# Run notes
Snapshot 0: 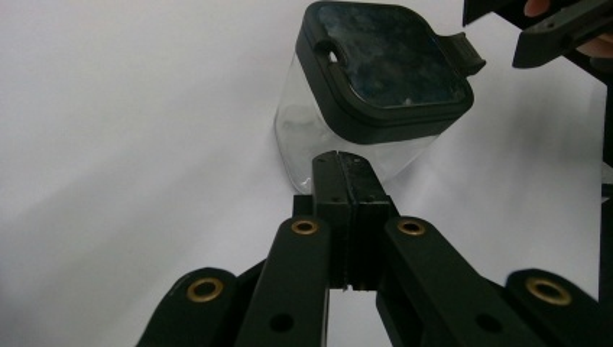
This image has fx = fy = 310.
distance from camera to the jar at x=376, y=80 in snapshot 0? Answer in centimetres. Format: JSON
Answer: {"result_cm": 13.4}
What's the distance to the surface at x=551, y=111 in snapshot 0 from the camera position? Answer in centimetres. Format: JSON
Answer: {"result_cm": 32.5}
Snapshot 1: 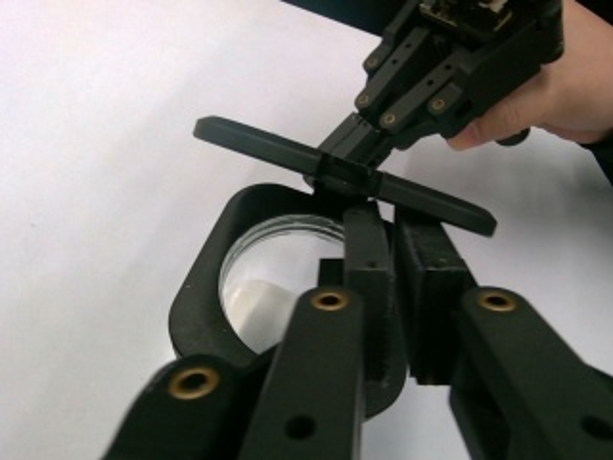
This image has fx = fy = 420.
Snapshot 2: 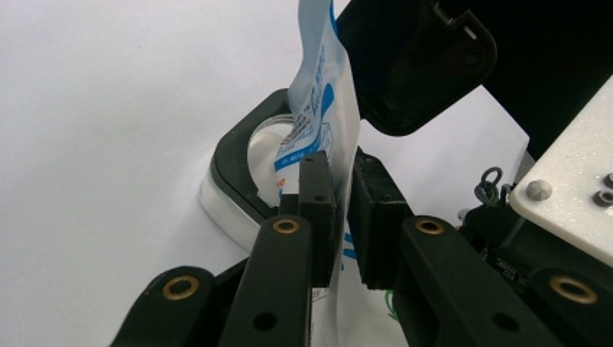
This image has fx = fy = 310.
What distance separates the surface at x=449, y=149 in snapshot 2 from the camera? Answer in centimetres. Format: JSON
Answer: {"result_cm": 34.9}
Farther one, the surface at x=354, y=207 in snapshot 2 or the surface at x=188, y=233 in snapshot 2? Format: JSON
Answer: {"result": "surface at x=188, y=233 in snapshot 2"}
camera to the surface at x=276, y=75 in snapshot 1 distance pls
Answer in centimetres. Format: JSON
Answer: {"result_cm": 33.5}
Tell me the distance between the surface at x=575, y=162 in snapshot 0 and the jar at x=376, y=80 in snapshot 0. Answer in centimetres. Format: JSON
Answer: {"result_cm": 27.6}
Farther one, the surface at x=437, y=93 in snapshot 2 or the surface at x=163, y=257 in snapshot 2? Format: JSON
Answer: {"result": "surface at x=163, y=257 in snapshot 2"}
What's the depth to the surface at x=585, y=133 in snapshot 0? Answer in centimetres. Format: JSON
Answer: {"result_cm": 32.4}
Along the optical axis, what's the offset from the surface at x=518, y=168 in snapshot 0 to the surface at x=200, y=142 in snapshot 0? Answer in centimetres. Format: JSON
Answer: {"result_cm": -7.2}
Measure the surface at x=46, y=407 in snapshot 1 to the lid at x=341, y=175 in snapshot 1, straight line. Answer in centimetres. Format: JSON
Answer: {"result_cm": 15.8}
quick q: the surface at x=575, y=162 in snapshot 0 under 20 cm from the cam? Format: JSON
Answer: {"result": false}
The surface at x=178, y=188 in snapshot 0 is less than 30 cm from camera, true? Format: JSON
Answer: {"result": true}
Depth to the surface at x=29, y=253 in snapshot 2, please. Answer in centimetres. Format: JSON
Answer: {"result_cm": 17.5}
